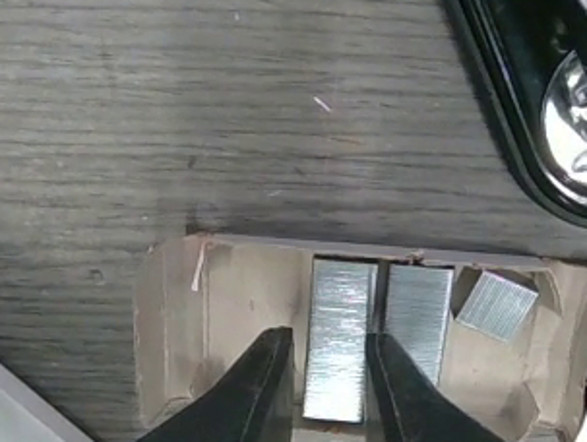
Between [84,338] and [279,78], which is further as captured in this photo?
[84,338]

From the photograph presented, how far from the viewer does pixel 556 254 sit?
0.485 feet

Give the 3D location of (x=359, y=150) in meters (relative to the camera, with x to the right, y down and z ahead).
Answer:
(0.013, -0.013, 0.145)

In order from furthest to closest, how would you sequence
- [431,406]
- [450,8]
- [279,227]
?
1. [279,227]
2. [450,8]
3. [431,406]

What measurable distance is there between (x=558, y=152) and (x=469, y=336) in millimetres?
42

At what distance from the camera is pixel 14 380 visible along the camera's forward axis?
0.165 m

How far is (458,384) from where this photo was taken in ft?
0.513

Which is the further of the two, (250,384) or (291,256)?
(291,256)

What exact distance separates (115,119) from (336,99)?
42 millimetres

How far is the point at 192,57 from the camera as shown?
0.142 metres

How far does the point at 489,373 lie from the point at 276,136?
0.065m

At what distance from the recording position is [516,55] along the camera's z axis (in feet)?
0.416

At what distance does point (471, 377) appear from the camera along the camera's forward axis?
0.155m

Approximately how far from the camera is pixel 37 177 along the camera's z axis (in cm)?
15.2

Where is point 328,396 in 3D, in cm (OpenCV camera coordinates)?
(0.7, 3.6, 15.3)

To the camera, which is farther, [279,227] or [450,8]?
[279,227]

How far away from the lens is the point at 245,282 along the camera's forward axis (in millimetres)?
154

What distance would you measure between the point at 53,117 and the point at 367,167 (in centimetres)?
6.0

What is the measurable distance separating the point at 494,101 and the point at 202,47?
5.3 centimetres

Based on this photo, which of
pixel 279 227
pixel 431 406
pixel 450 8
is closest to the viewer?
pixel 431 406

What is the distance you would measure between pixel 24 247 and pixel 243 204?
1.81 inches

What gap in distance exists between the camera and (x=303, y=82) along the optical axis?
0.141 metres

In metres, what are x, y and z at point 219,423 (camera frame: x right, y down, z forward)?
(-0.009, 0.026, 0.096)
